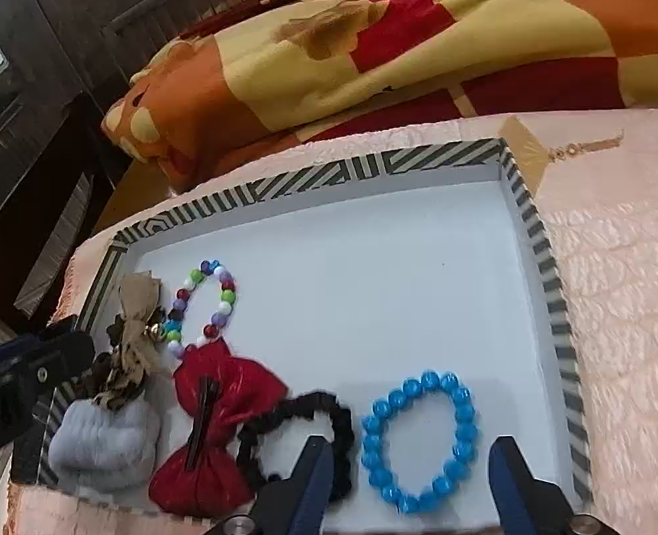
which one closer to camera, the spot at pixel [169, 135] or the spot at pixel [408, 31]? the spot at pixel [408, 31]
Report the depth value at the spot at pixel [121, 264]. 33.6 centimetres
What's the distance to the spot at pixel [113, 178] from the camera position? 69.3 centimetres
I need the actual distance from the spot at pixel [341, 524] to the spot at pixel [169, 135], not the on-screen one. 31.9 centimetres
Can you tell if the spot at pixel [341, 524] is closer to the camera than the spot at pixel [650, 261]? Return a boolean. true
